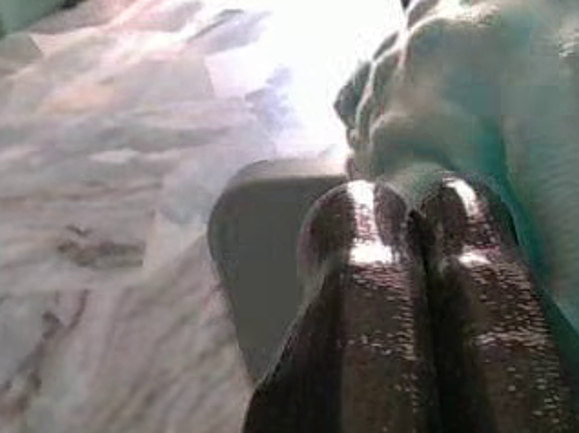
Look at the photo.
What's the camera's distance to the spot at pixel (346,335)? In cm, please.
6.5 centimetres
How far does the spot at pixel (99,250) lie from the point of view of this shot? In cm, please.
145.3 centimetres
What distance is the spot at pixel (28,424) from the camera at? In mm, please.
1152 millimetres
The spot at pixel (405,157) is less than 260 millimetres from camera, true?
yes
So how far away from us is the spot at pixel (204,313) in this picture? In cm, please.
127.7 centimetres
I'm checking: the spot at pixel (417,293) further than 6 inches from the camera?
no
